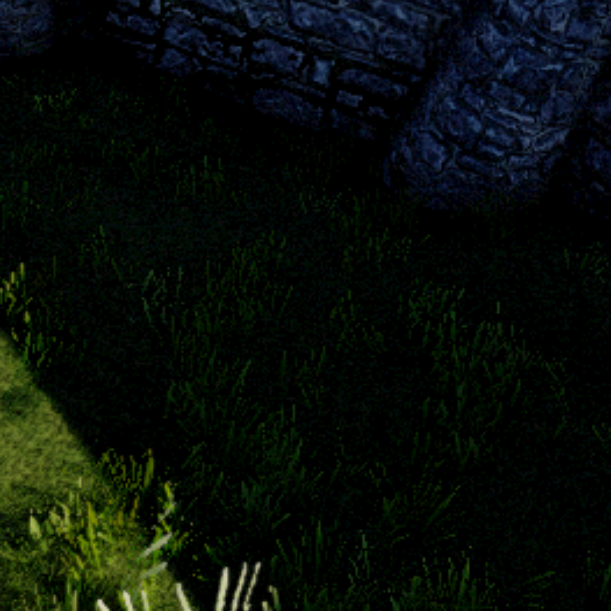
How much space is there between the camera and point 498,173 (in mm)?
9848

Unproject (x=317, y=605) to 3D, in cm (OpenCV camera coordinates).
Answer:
(9, 203, 546)

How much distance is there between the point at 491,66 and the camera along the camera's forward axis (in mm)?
9230

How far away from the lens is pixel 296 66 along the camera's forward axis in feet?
37.3

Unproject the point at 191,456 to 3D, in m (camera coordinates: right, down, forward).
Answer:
(-0.91, 1.17, 6.21)

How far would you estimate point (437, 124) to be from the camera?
995cm

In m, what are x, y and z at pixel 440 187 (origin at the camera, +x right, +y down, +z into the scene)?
(1.88, -1.70, 10.19)

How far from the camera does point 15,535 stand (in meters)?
5.47

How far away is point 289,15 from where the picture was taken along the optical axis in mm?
10735

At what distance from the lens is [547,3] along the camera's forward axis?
8594mm

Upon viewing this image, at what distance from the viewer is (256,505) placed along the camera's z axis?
20.0ft

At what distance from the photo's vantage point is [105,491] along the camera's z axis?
5.81m
